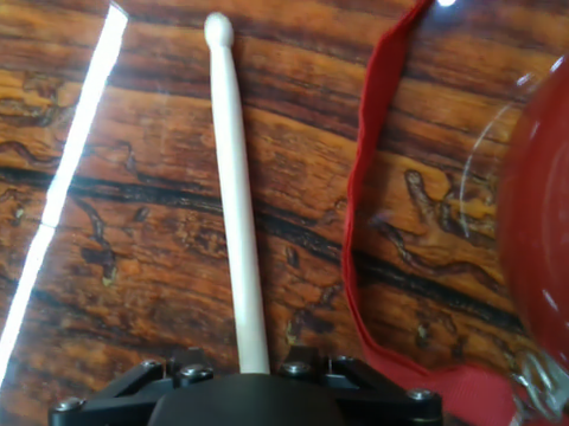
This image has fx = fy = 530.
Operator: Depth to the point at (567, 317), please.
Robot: Approximately 6.8 inches.
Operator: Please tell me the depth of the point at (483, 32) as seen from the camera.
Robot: It's about 10.3 inches away.
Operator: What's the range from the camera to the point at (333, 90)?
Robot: Its depth is about 10.7 inches.
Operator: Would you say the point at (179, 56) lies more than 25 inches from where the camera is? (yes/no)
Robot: no
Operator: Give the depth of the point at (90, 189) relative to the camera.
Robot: Close to 11.4 inches.
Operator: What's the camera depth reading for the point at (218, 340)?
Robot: I'd estimate 11.1 inches.
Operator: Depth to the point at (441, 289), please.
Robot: 10.4 inches, roughly.
